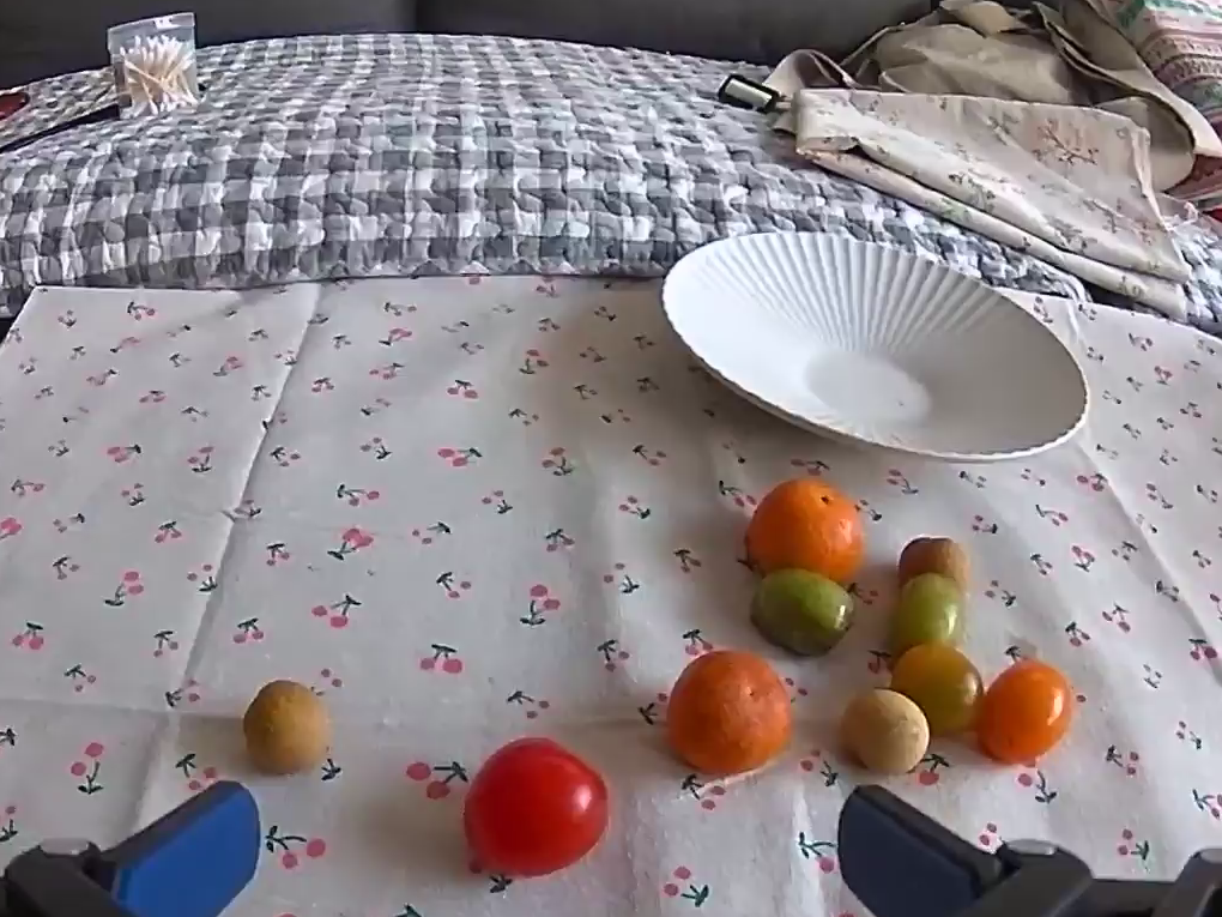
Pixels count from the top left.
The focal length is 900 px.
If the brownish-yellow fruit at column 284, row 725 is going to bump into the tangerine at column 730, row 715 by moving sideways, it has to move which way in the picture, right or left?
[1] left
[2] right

[2]

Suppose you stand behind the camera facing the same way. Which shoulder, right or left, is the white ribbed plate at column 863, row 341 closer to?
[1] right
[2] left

[1]

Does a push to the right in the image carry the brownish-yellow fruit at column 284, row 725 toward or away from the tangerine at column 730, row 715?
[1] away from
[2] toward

[2]

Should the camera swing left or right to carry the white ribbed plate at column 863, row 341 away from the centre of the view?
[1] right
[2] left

[2]

